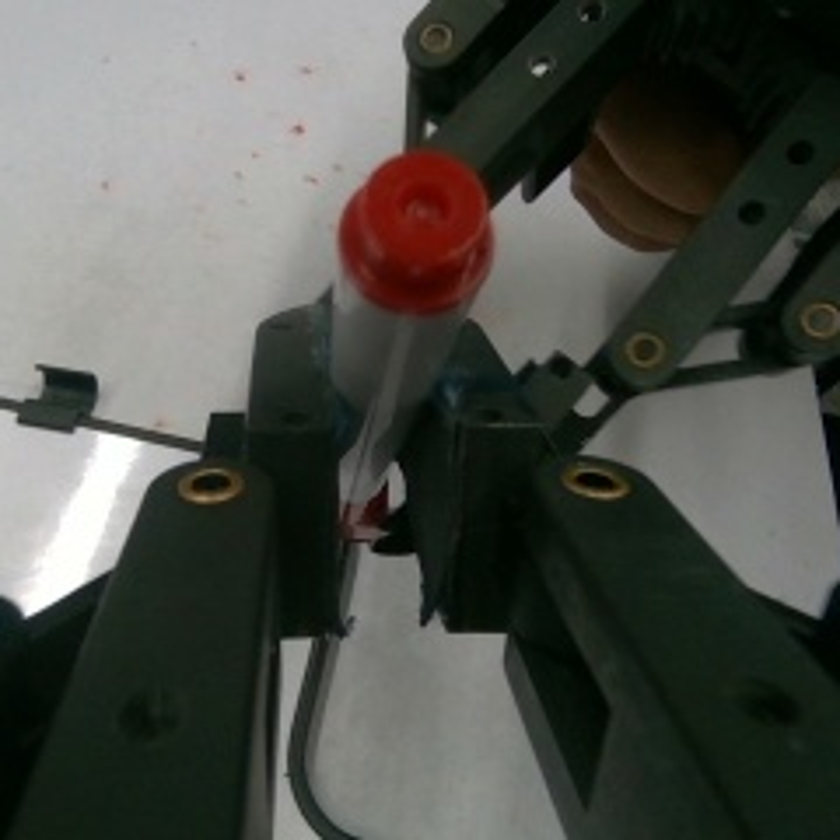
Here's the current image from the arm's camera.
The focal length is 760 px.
Can you estimate how wide the red cap actually is? Report lengths in mm. Roughly is fine.
13 mm

the depth at the red cap? Report lengths in mm. Roughly is fine.
66 mm

